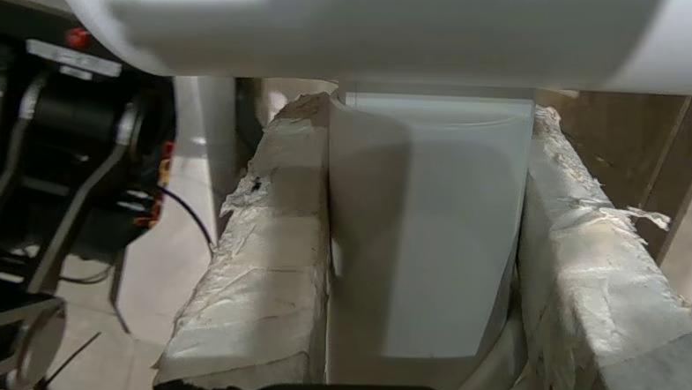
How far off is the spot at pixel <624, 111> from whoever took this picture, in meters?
~0.616 meters.
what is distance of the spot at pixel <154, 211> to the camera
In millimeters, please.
~875 millimeters.
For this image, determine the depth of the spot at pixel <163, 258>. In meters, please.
~0.895 meters.
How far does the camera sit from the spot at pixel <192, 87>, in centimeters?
~79.7 centimeters.
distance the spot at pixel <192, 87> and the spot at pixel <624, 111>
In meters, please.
~0.563 meters.
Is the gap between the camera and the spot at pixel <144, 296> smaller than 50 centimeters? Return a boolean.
False
